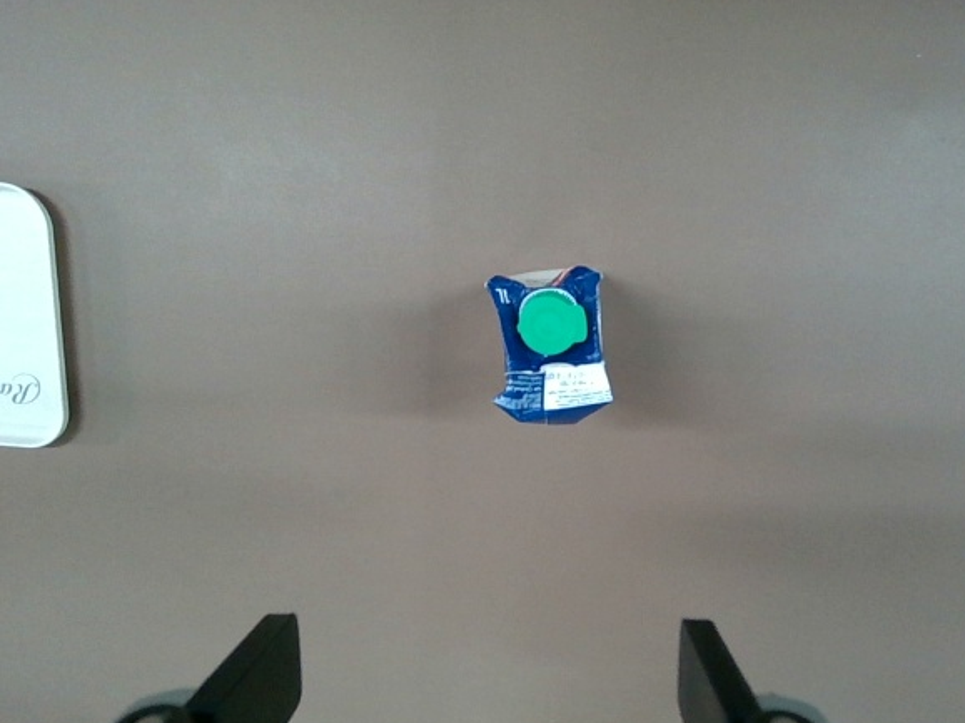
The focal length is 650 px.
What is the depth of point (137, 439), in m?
0.56
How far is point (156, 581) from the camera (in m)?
0.59
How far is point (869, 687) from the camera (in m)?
0.57
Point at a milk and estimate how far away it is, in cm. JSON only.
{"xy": [551, 348], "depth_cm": 32.5}
